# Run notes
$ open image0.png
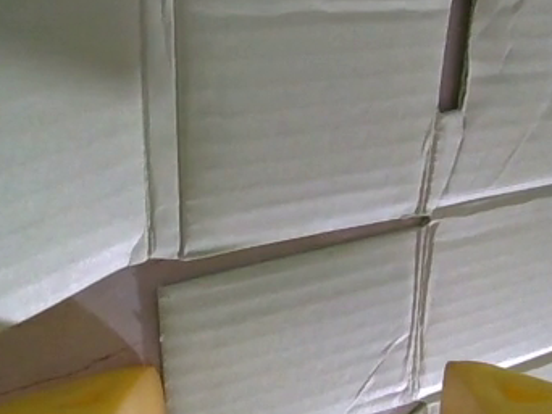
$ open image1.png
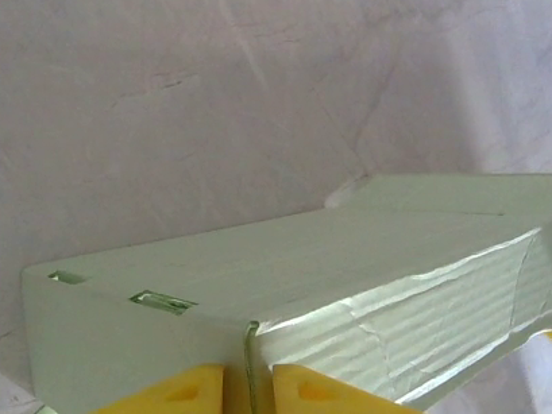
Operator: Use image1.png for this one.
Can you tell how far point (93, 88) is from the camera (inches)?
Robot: 6.7
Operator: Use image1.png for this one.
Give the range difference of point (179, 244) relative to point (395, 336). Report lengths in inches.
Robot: 2.5
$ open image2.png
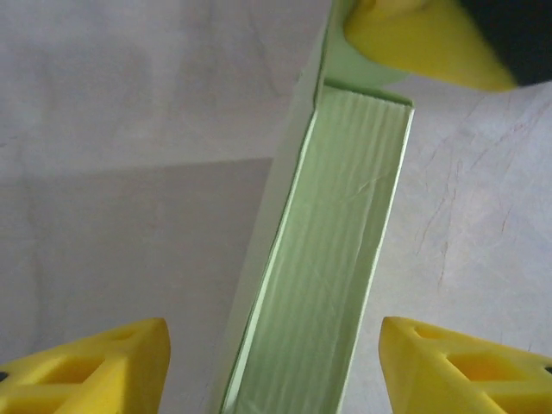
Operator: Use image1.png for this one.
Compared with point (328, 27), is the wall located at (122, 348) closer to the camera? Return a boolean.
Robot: True
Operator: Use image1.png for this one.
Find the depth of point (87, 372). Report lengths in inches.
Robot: 5.2
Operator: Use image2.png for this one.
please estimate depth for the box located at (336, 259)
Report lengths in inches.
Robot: 4.2
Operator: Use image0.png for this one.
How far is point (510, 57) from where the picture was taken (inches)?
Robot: 3.9
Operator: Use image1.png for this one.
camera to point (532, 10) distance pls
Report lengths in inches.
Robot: 17.9
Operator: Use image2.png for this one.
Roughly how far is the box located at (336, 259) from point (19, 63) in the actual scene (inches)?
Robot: 9.9
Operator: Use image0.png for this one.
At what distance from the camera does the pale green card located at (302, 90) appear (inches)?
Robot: 3.4
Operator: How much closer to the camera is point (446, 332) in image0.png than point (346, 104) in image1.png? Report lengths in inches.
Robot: 6.0
